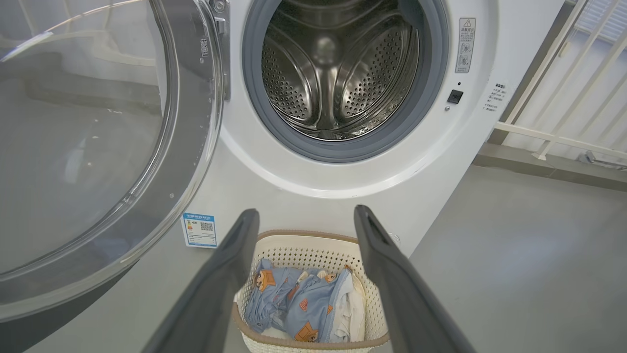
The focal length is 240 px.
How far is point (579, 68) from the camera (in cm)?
99.9
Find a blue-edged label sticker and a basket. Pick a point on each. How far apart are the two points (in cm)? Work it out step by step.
Blue-edged label sticker: pixel (199, 223), depth: about 51.4 cm
Basket: pixel (303, 250), depth: about 53.1 cm
Gap in the image plane: about 23.2 cm
Depth gap = 53.1 - 51.4 = 1.7 cm
Straight-line distance = sqrt(gap in the image plane^2 + depth gap^2) = sqrt(23.2^2 + 1.7^2) = 23.3 cm
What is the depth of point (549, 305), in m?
0.62
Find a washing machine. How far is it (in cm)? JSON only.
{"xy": [331, 86], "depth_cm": 65.2}
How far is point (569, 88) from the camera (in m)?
1.05
